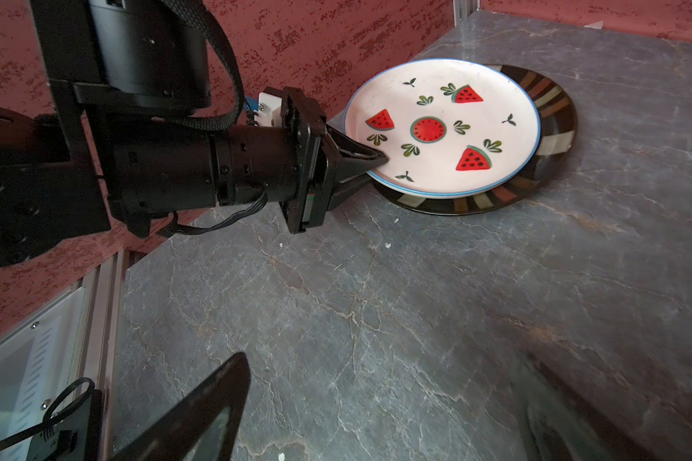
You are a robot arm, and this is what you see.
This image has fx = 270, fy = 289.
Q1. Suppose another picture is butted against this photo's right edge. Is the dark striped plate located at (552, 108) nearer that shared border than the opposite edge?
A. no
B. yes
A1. B

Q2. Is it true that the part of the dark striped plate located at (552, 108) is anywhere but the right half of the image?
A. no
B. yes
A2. A

